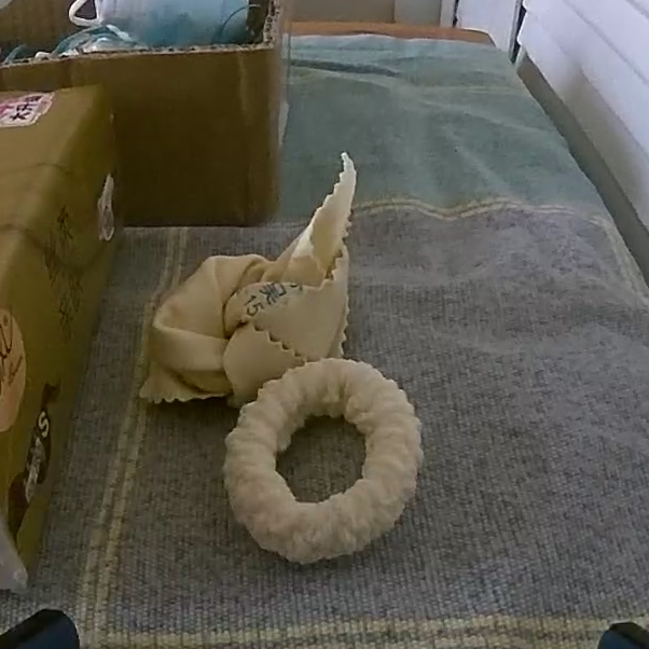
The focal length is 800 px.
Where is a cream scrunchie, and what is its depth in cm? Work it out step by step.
Location: (347, 389)
Edges: (238, 517), (410, 402)
Size in pixels = √((410 - 238)² + (517 - 402)²) = 207 px
Real size ≈ 4.3 cm
Depth = focal length × real size / size in pixels = 800 × 4.3 / 207 = 16.6 cm
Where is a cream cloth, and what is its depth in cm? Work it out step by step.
Location: (251, 317)
Edges: (150, 401), (347, 250)
Size in pixels = √((347 - 150)² + (401 - 250)²) = 248 px
Real size ≈ 5.9 cm
Depth = focal length × real size / size in pixels = 800 × 5.9 / 248 = 19.0 cm
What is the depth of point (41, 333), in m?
0.164
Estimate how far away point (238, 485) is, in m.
0.163
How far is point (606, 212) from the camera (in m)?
0.276
